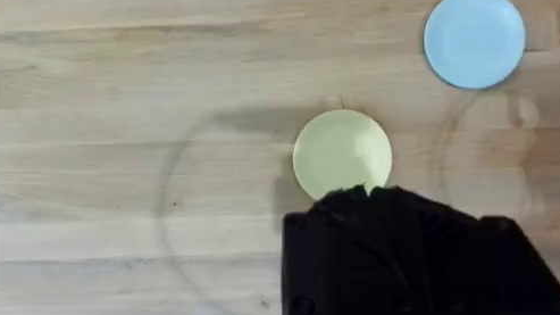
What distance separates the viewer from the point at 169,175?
1.617 ft

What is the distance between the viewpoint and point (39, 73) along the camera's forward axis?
491mm

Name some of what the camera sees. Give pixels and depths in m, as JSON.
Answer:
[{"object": "blue plate", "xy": [474, 38], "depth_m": 0.485}, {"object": "cream plate", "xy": [342, 152], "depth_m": 0.492}]

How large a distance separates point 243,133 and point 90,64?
0.200 metres

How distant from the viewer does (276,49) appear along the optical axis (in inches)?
19.33

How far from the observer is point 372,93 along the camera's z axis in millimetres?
492

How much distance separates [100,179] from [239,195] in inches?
6.59

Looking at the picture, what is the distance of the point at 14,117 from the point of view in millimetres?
492

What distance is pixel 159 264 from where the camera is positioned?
49.5 cm

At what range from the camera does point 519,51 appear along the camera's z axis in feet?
1.582

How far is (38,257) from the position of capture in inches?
19.48

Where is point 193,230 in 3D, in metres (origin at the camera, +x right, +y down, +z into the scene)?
(-0.104, 0.088, 0.494)

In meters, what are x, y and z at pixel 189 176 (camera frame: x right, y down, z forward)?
(-0.109, 0.023, 0.493)

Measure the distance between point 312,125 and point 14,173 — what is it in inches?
14.31

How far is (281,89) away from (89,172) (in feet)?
0.822
